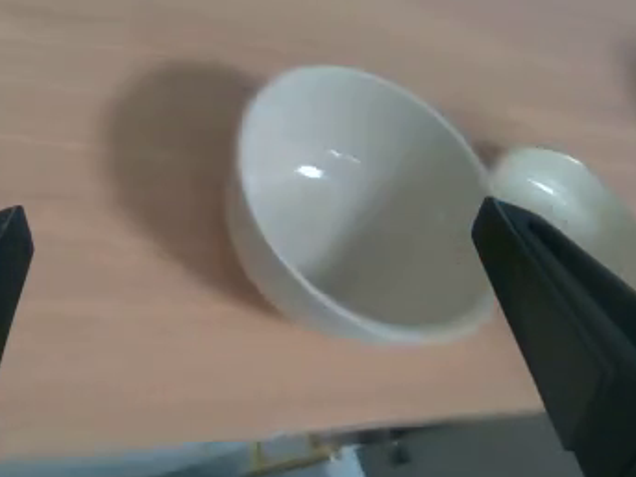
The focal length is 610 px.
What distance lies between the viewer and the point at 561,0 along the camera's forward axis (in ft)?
1.878

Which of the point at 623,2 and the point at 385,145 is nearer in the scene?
the point at 385,145

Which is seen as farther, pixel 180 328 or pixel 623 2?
pixel 623 2

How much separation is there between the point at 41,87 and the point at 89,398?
15.6 cm

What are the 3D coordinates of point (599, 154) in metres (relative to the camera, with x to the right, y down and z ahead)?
(0.217, -0.066, 0.520)

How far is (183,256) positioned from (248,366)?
0.064m

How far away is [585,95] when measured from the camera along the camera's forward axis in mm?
541

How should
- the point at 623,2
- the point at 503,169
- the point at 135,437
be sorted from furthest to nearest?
the point at 623,2 > the point at 503,169 > the point at 135,437

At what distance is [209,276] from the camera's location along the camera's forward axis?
0.985 feet

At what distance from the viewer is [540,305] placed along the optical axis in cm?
11.6

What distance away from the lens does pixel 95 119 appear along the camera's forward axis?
0.296m

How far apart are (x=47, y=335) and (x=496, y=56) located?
15.67 inches

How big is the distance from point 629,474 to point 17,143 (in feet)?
0.883

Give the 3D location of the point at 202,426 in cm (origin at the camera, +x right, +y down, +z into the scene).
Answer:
(-5.4, 8.7, 27.2)

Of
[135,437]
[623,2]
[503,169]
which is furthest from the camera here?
[623,2]

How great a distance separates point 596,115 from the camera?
53.9 cm

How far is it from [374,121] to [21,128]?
176mm

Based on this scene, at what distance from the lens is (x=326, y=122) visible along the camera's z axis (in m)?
0.312

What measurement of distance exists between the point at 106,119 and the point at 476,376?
25.2 cm

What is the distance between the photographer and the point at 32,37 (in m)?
0.292

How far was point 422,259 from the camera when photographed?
0.308 metres

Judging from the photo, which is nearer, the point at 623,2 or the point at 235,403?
the point at 235,403

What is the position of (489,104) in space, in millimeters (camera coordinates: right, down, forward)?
(121, -98, 471)
